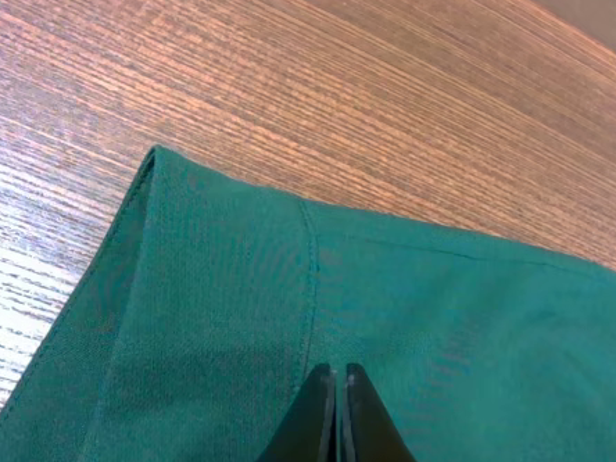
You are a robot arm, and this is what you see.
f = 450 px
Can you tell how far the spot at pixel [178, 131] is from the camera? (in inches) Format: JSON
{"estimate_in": 5.7}

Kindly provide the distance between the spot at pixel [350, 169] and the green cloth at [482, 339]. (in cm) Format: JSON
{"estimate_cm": 7.2}

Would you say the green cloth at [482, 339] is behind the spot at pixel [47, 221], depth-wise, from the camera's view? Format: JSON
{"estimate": true}

